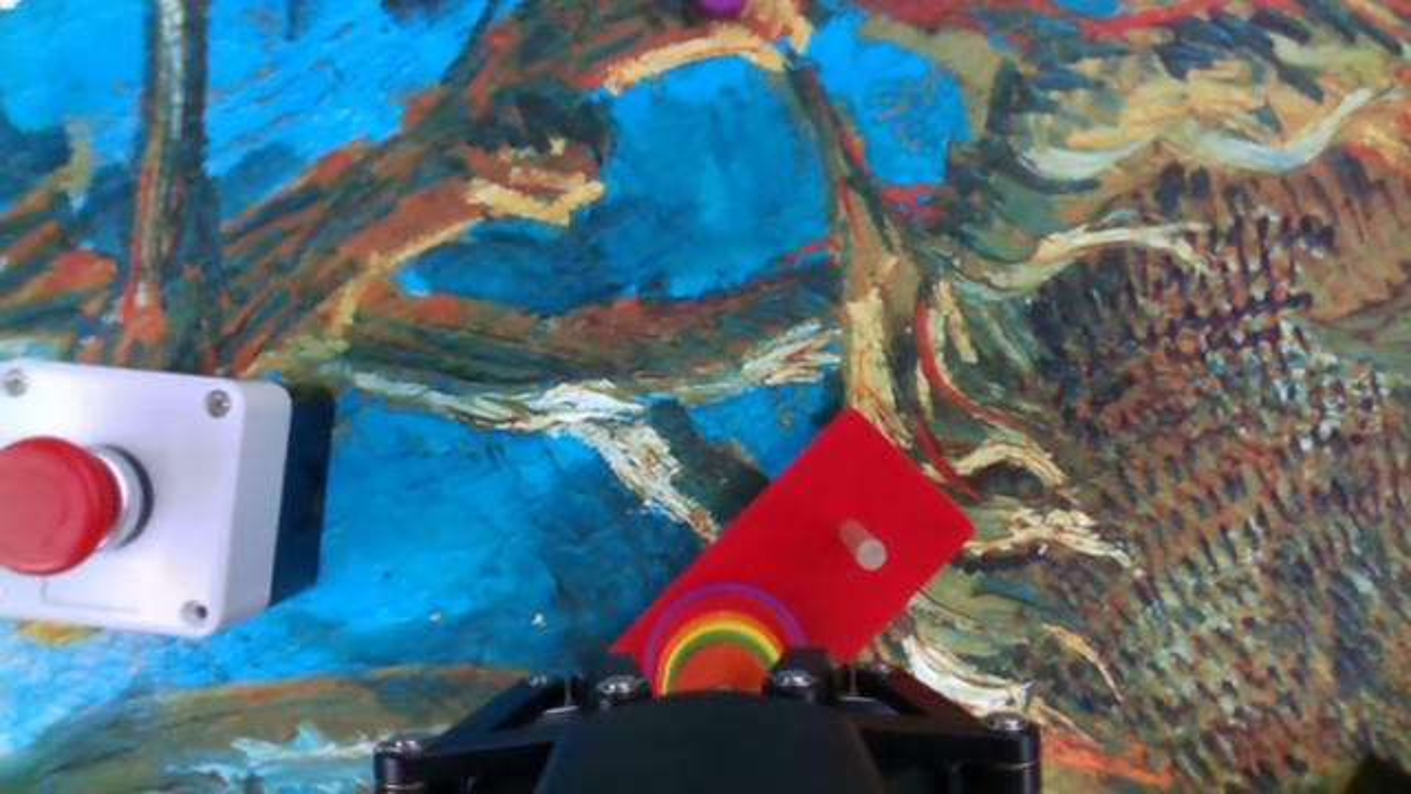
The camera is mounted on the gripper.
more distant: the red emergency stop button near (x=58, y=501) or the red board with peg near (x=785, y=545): The red board with peg
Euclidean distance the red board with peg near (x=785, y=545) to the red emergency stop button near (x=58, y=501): 20 cm
